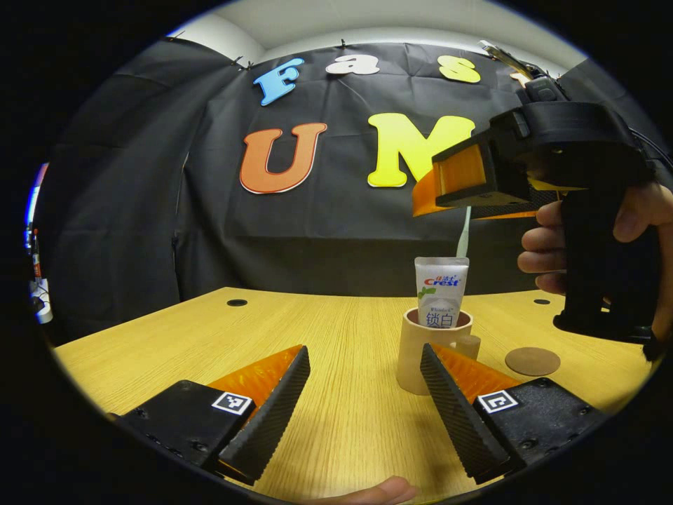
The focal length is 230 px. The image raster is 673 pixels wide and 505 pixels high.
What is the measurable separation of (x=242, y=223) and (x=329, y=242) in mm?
281

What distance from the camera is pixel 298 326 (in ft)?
1.289

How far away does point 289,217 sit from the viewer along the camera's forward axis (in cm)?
62.0

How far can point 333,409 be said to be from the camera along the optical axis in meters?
0.172

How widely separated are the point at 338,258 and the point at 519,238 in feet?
1.786

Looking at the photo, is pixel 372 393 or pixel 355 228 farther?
pixel 355 228

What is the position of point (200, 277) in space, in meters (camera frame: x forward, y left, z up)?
(0.680, 0.480, -0.093)

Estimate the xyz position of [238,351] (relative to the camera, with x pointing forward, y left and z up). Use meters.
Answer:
(0.281, 0.151, -0.163)

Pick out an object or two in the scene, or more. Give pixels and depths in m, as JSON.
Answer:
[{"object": "coaster", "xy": [532, 361], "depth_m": 0.182}, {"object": "cup", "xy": [414, 351], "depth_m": 0.186}]

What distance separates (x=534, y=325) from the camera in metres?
0.291

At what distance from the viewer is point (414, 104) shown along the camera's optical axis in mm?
549

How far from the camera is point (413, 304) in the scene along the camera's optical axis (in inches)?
20.77

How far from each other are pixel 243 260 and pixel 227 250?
70 mm

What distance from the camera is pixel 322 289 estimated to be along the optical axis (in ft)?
2.062

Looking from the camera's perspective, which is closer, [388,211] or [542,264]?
[542,264]

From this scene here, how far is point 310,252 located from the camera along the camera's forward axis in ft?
2.031

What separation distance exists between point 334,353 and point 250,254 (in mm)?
468

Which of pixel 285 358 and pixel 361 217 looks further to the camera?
pixel 361 217
